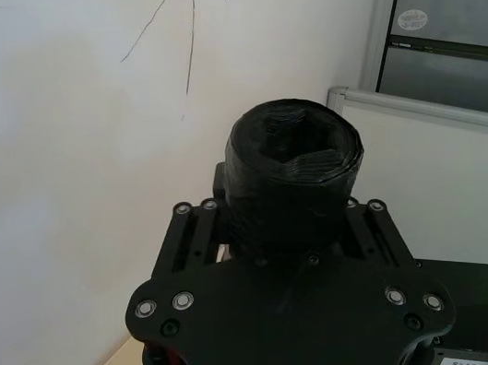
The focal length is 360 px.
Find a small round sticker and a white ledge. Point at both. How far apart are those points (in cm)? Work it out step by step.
Small round sticker: at (412, 21), depth: about 96.6 cm
White ledge: at (452, 112), depth: about 68.5 cm
Offset in the image plane: about 27.3 cm
Depth offset = 96.6 - 68.5 = 28.1 cm
Distance = sqrt(offset in the image plane^2 + depth offset^2) = sqrt(27.3^2 + 28.1^2) = 39.2 cm
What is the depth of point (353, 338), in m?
0.097
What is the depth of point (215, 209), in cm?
15.1
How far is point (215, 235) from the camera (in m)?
0.144
